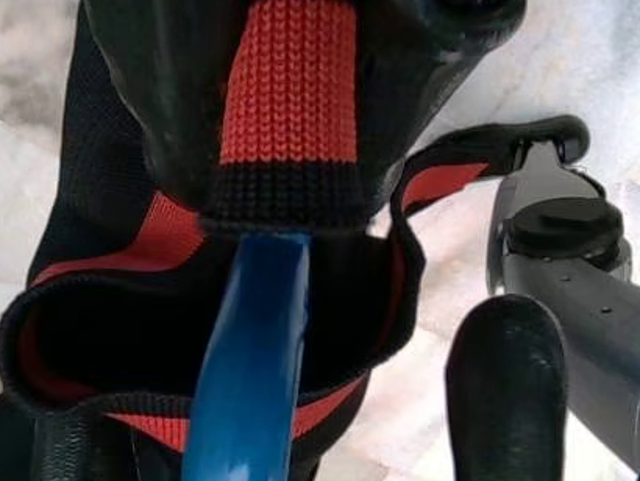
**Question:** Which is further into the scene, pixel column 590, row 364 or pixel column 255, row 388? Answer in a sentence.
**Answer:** My answer is pixel column 590, row 364.

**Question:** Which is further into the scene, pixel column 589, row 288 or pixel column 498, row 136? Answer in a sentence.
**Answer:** My answer is pixel column 498, row 136.

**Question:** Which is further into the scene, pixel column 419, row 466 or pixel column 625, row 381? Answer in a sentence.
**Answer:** My answer is pixel column 419, row 466.

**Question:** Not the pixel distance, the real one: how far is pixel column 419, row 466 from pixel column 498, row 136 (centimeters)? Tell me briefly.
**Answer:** About 54.8 centimetres apart.

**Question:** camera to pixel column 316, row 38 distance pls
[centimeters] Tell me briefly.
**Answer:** Maybe 5.8 centimetres.

